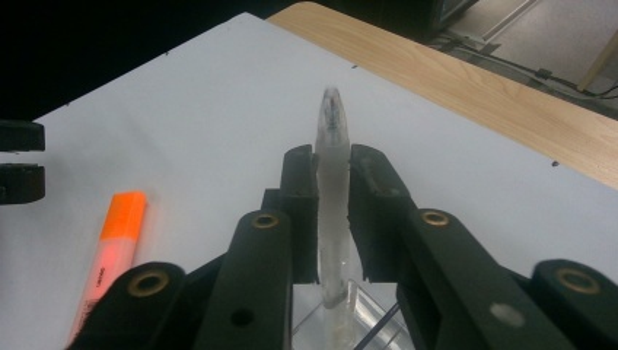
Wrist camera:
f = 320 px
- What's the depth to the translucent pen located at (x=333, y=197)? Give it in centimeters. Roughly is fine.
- about 10 cm
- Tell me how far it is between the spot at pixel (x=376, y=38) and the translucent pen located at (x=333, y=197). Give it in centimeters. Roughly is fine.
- about 36 cm
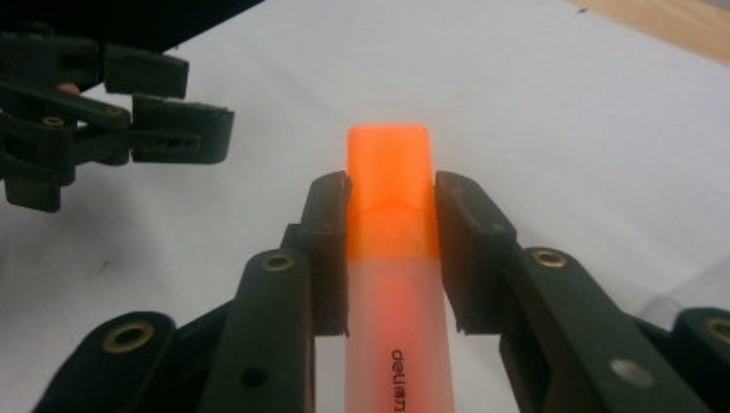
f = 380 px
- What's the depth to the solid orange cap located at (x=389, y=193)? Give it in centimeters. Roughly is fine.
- about 9 cm
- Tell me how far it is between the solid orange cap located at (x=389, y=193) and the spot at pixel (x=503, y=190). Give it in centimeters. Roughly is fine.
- about 14 cm
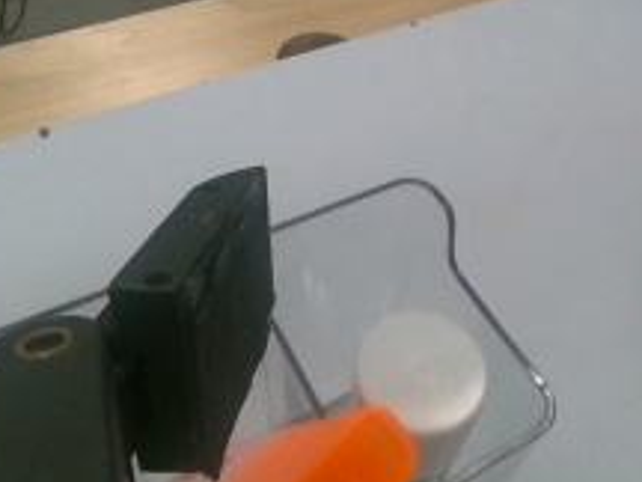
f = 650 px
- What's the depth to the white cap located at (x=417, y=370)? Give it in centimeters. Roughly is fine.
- about 12 cm
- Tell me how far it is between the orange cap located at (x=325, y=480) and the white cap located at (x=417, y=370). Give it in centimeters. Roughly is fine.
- about 3 cm
